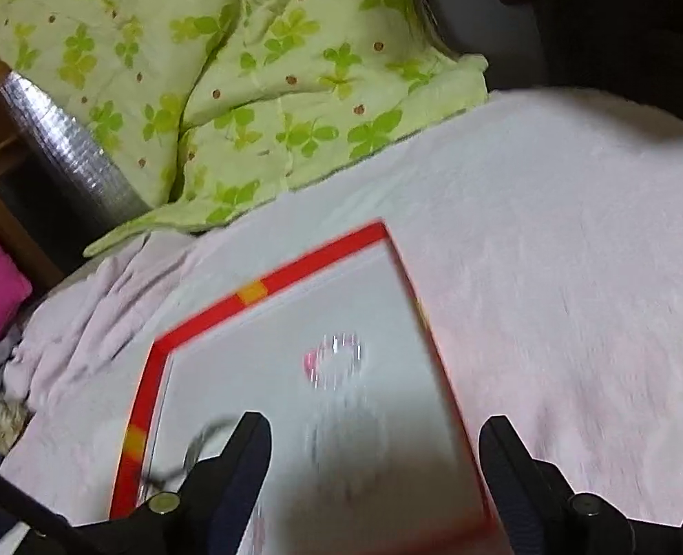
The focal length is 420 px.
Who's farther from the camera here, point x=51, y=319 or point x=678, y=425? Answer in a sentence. Of point x=51, y=319 and point x=678, y=425, the camera is farther from point x=51, y=319.
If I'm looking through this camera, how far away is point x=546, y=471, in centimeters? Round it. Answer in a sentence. From the viewpoint of this photo, point x=546, y=471 is 8 centimeters away.
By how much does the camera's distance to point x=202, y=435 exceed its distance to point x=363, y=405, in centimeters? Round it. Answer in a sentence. Subtracting the depth of point x=363, y=405 from that of point x=202, y=435 gives 5 centimeters.
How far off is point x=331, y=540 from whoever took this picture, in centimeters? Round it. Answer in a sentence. The distance between the lens and point x=331, y=540 is 20 centimeters.
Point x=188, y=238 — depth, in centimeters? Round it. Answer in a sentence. As far as I can tell, point x=188, y=238 is 69 centimeters from the camera.
